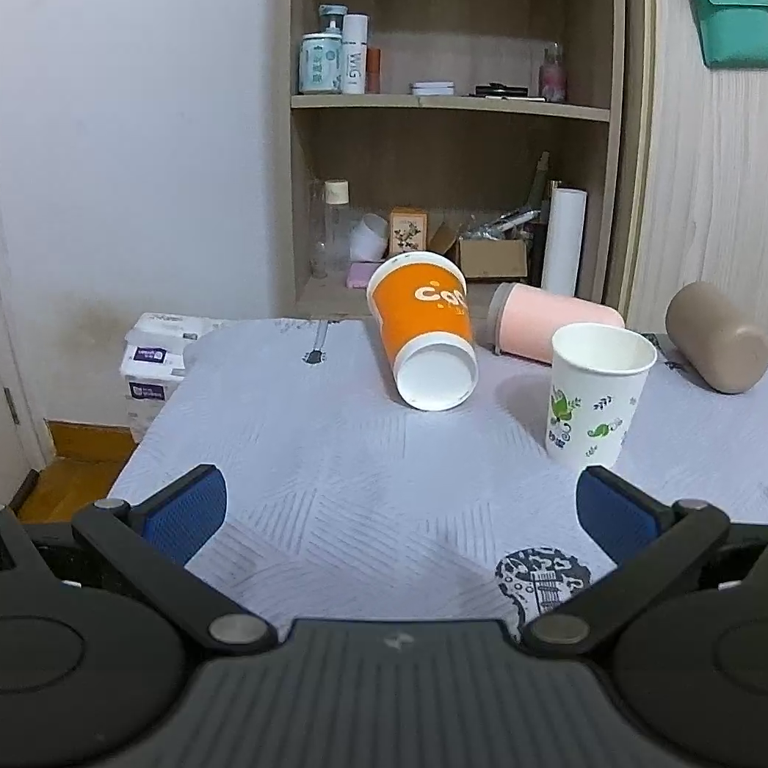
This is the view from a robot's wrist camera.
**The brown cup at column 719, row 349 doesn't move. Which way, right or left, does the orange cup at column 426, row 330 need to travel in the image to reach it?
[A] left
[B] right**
[B]

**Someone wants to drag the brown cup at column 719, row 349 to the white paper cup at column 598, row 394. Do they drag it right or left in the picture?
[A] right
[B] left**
[B]

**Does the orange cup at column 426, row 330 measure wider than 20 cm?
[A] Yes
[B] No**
[B]

